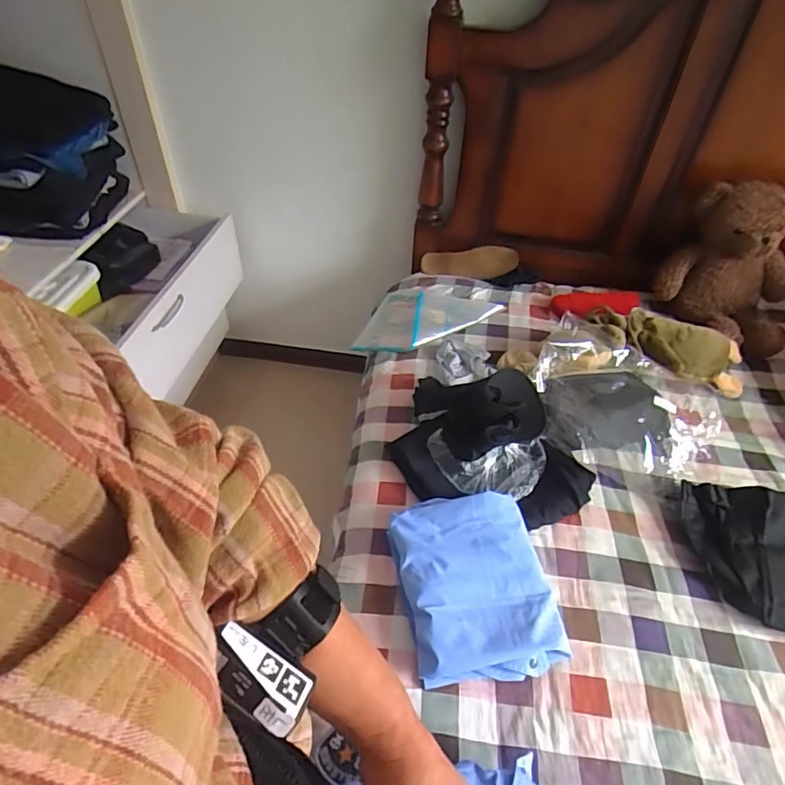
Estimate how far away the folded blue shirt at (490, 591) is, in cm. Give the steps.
Edge pixels: (458, 497), (499, 681)
Real span ≈ 28.8 cm
Span in pixels = sqrt((499 - 458)^2 + (681 - 497)^2) = 189 px
Focal length ≈ 520 px
Depth = focal length * real span / span in pixels = 520 * 28.8 / 189 = 79.2 cm
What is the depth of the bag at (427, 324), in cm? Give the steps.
Edge pixels: (352, 348), (503, 307)
Real span ≈ 39.1 cm
Span in pixels = sqrt((503 - 352)^2 + (348 - 307)^2) = 156 px
Depth = focal length * real span / span in pixels = 520 * 39.1 / 156 = 130.3 cm
